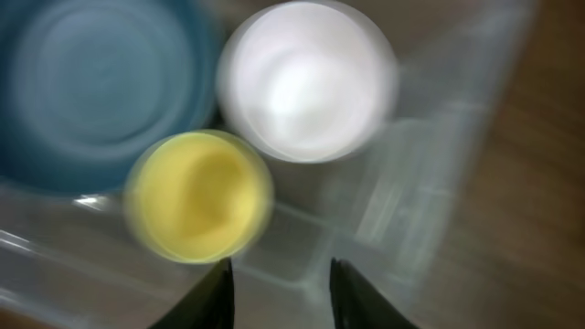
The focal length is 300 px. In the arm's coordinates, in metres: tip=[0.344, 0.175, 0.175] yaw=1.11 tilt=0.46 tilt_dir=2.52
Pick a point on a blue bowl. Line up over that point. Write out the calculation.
Blue bowl: at (108, 60)
Spot straight below the gripper: (274, 205)
Offset right in the picture ≈ -0.143 m
Offset up in the picture ≈ 0.127 m
Picture right, in the arm's axes = (cos(yaw), sin(yaw)) = (cos(1.11), sin(1.11)) = (0.445, 0.896)
Picture up, in the arm's axes = (-sin(yaw), cos(yaw)) = (-0.896, 0.445)
Move = offset right × picture right + offset up × picture up = -0.143 × (0.445, 0.896) + 0.127 × (-0.896, 0.445) = (-0.177, -0.072) m
Target = tip + move = (0.344, 0.175) + (-0.177, -0.072) = (0.167, 0.103) m
Length of the move = √((-0.177)² + (-0.072)²) = 0.191 m
Already lined up (within 0.02 m)? 0.191 ≥ 0.02, so no
